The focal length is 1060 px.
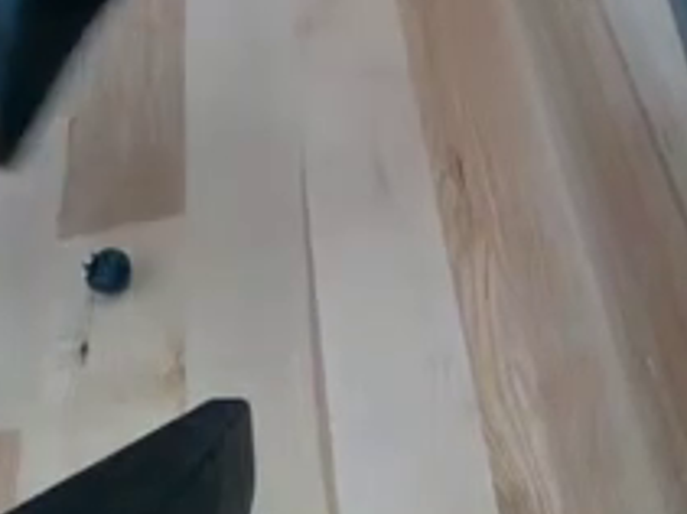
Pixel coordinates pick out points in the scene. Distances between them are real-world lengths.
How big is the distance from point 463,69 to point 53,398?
184 millimetres

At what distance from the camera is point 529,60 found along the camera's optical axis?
1.282ft

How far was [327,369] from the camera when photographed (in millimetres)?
327

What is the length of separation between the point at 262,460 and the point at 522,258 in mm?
102

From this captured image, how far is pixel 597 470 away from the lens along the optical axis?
0.942 feet

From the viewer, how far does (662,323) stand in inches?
12.24

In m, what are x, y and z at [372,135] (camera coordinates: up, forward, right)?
(0.044, 0.384, 0.012)

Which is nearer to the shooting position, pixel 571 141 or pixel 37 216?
pixel 571 141

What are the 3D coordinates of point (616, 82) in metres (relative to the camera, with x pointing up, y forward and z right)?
(0.062, 0.374, 0.099)

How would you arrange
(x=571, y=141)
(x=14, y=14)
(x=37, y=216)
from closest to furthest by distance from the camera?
(x=14, y=14) < (x=571, y=141) < (x=37, y=216)

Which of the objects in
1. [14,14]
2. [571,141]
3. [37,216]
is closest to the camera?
[14,14]

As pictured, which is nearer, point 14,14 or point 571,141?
point 14,14

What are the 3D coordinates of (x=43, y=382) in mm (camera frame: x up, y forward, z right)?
(-40, 347, -93)

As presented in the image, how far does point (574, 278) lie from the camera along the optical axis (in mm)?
328

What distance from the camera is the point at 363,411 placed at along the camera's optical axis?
315 millimetres

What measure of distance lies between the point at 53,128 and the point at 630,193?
220 mm

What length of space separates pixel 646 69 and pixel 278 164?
13.6 centimetres

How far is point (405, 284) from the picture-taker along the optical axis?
34.0 cm

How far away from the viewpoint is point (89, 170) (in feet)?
1.324

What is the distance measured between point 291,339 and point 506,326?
0.220ft

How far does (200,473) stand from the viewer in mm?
92
